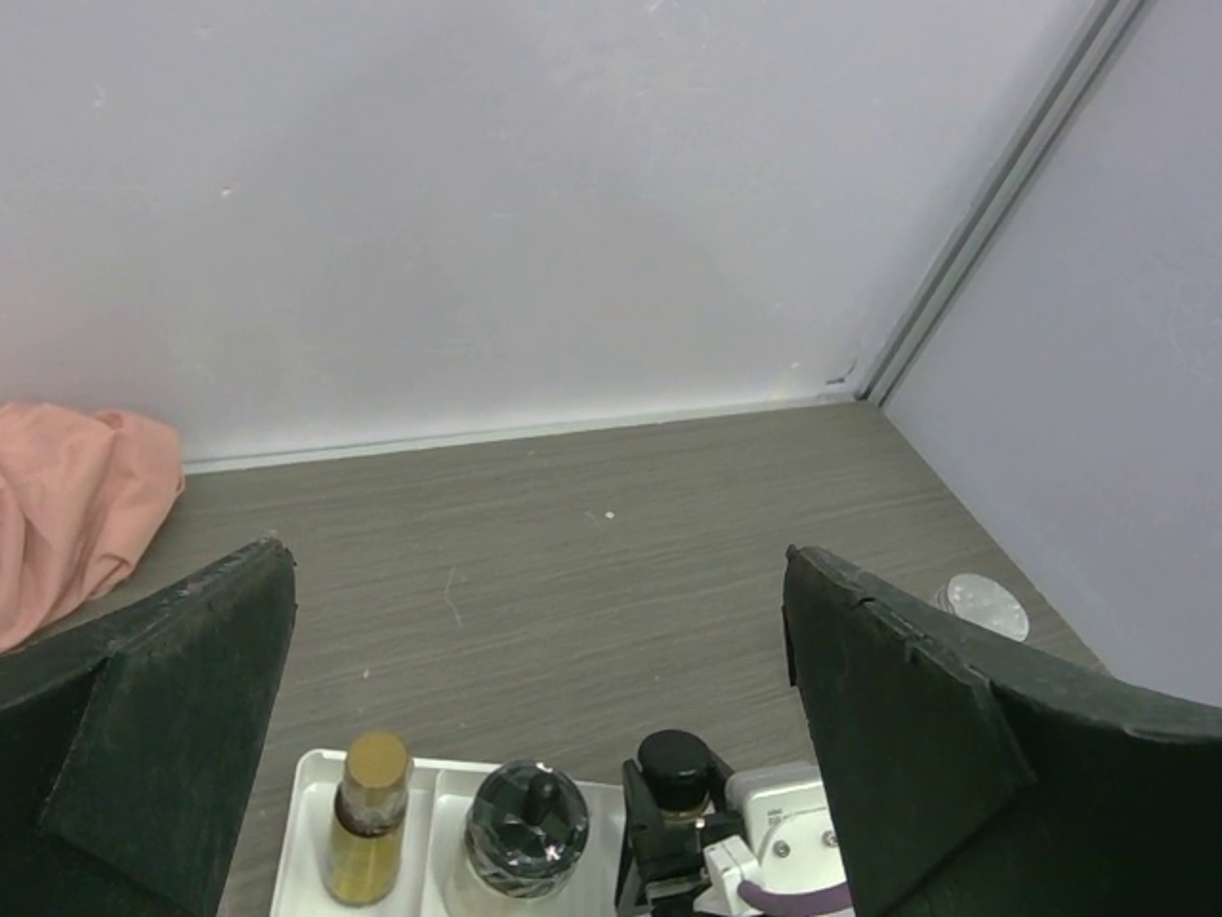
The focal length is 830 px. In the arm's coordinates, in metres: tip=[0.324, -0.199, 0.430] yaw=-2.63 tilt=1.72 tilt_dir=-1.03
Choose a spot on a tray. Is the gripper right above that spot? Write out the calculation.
Tray: at (447, 782)
Spot straight below the gripper: below the image
Offset right in the image: about 0.024 m
Offset up in the image: about 0.154 m
Image right, in the arm's axes = (cos(yaw), sin(yaw)) = (cos(-2.63), sin(-2.63)) = (-0.872, -0.490)
Image up, in the arm's axes = (-sin(yaw), cos(yaw)) = (0.490, -0.872)
Move = offset right * image right + offset up * image up = 0.024 * (-0.872, -0.490) + 0.154 * (0.490, -0.872) = (0.055, -0.146) m
Target = tip + move = (0.324, -0.199) + (0.055, -0.146) = (0.379, -0.345) m
Length of the move = sqrt(0.055^2 + (-0.146)^2) = 0.156 m
Lined up (within 0.02 m)? 0.156 >= 0.02, so no
